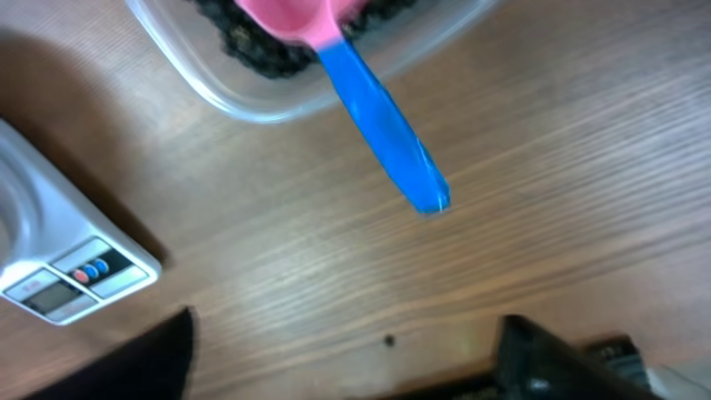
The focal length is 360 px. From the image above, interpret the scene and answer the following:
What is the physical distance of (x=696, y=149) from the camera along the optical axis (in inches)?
9.37

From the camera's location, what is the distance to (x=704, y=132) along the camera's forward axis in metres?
0.232

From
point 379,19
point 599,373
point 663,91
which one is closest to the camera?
point 599,373

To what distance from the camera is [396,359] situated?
1.220ft

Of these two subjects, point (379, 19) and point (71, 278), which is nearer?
point (379, 19)

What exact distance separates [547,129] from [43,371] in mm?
594

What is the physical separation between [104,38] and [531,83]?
10.74 inches

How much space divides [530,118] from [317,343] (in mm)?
285

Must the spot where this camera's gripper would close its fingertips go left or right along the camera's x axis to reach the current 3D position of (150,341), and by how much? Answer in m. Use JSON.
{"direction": "left", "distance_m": 0.041}

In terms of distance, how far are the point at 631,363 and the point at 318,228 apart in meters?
0.315

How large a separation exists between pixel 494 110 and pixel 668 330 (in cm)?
27.7

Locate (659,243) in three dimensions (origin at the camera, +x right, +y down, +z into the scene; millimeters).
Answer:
(240, 35, 278)

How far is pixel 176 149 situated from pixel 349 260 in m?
0.162

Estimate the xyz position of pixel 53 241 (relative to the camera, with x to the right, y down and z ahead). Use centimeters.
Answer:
(-24.1, 3.4, 28.8)

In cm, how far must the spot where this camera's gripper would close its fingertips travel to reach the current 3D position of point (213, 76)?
13.8

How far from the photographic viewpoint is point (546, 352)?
74 mm

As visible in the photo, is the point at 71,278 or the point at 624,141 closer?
the point at 624,141

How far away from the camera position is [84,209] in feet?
0.904

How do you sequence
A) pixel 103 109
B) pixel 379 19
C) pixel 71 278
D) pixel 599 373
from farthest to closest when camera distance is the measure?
pixel 71 278 > pixel 103 109 > pixel 379 19 > pixel 599 373

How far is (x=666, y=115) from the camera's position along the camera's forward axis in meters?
0.228

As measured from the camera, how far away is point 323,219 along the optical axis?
28.8cm

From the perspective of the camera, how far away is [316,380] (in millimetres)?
401

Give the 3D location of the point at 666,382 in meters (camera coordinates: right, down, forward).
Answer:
(0.317, 0.185, 0.360)

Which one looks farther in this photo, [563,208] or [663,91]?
[563,208]

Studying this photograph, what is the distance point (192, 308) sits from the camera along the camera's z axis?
0.353m

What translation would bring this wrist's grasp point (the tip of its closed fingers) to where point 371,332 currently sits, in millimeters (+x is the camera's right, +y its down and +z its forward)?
(19, 96, 258)

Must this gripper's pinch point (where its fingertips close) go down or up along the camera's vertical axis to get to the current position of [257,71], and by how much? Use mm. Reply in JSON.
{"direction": "up", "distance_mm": 103}
